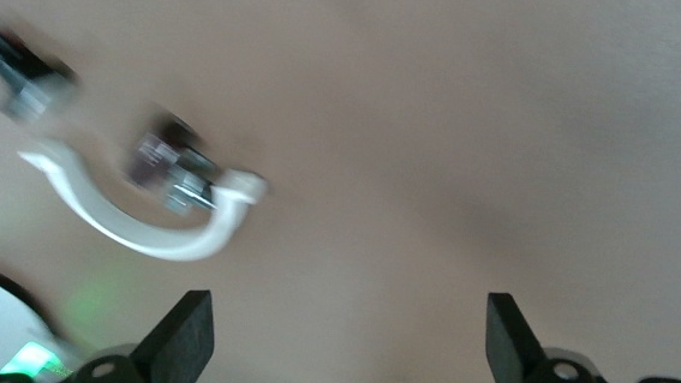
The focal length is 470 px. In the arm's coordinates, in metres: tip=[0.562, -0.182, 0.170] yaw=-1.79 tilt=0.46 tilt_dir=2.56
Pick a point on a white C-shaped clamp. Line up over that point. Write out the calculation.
White C-shaped clamp: pixel (239, 190)
Where the gripper would land: (406, 106)
Error right in the image ≈ -0.127 m
Error up in the image ≈ -0.072 m
Image right, in the arm's axes = (cos(yaw), sin(yaw)) = (cos(-1.79), sin(-1.79)) = (-0.217, -0.976)
Image up, in the arm's axes = (-sin(yaw), cos(yaw)) = (0.976, -0.217)
Move = error right × image right + error up × image up = -0.127 × (-0.217, -0.976) + (-0.072) × (0.976, -0.217) = (-0.043, 0.140) m
New position = tip + move = (0.562, -0.182) + (-0.043, 0.140) = (0.519, -0.042) m
Distance to move = √((-0.043)² + 0.140²) = 0.146 m
Lined up before the move (within 0.02 m)? 0.146 ≥ 0.02, so no
